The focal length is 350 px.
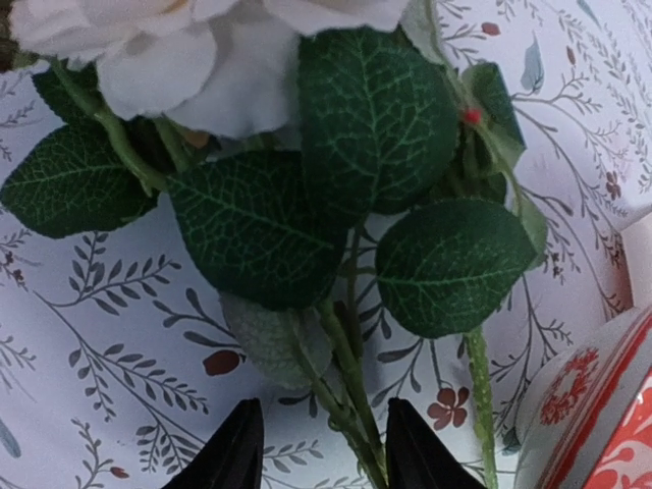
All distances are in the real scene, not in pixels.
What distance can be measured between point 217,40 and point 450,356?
0.110 meters

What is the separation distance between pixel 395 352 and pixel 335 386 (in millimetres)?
22

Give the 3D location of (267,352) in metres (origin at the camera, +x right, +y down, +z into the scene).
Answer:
(-0.014, 0.028, 0.082)

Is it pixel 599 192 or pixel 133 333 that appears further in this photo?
pixel 599 192

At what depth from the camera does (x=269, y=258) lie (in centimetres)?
6.8

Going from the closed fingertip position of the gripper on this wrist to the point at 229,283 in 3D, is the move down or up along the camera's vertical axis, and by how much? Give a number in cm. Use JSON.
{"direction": "up", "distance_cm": 4.3}

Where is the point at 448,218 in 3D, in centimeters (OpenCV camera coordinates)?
(2.6, -0.4, 6.8)

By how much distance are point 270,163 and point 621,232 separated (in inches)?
6.50

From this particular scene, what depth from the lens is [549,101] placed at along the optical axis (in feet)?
0.372

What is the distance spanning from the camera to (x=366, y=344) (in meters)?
0.101

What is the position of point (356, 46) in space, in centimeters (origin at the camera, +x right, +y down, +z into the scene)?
(0.6, -3.5, 5.5)

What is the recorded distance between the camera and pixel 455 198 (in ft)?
0.224

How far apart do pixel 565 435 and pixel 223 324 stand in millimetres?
98

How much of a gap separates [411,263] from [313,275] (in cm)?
2.0

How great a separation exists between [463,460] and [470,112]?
0.125m

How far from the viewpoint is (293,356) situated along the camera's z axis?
0.084 m

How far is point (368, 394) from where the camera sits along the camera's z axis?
101 mm

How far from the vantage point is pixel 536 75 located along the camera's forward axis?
0.112 m

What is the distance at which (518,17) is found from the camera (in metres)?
0.110

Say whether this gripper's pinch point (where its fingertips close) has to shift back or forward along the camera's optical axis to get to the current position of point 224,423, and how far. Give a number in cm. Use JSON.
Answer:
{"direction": "back", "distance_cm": 1.8}

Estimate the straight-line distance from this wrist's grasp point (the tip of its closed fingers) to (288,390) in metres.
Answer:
0.013

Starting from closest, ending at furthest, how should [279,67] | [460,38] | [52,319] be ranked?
[279,67]
[52,319]
[460,38]

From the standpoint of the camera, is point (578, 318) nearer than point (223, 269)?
No

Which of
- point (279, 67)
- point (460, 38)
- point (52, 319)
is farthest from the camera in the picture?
point (460, 38)

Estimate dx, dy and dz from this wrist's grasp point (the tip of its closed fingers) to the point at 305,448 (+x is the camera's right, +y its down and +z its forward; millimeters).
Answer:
(-6, 16, 5)

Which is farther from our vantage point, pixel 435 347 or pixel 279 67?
pixel 435 347

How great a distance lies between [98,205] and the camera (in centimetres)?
7.0
